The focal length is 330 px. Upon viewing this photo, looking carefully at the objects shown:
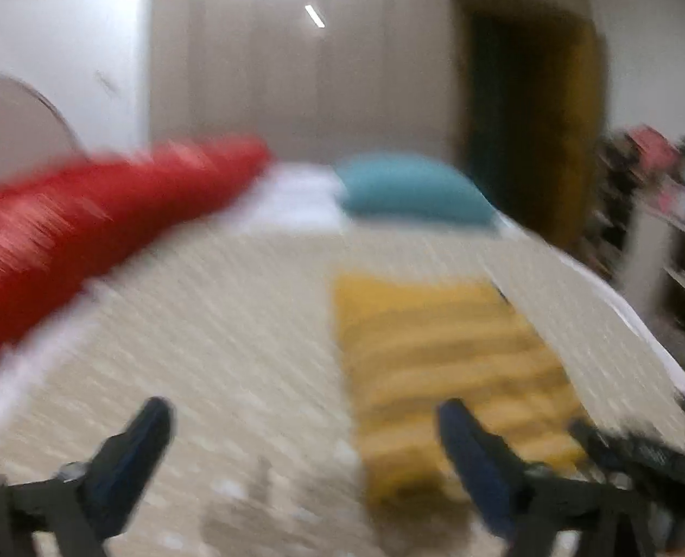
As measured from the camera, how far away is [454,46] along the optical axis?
174.4 cm

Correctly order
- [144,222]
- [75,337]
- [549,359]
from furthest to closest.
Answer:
[144,222], [75,337], [549,359]

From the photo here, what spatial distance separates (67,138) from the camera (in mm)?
1115

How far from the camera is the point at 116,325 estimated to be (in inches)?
14.15

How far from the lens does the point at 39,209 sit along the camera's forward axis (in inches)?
14.03

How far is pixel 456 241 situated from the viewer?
0.651 meters

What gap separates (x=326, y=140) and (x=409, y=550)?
216.1cm

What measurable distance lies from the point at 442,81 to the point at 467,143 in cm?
111.8

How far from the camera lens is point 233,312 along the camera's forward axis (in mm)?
420

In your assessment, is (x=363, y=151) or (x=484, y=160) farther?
(x=484, y=160)

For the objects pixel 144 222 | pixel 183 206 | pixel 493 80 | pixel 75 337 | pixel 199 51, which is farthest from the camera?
pixel 493 80

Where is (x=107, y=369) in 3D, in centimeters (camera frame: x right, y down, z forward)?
(-25.8, 9.7, 29.2)

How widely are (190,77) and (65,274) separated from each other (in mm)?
2049

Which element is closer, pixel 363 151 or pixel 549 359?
pixel 549 359

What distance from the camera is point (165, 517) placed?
163mm

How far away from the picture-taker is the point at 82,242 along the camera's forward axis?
1.307 ft

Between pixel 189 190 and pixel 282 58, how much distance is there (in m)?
1.645

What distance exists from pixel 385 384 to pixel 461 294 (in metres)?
0.143

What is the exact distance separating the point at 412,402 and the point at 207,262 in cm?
43.8

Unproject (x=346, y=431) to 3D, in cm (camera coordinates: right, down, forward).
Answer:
(0.5, 12.7, 25.9)

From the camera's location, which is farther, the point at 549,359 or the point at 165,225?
the point at 165,225

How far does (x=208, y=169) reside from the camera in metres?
0.779

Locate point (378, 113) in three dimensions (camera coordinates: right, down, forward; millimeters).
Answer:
(253, -1059, 1963)
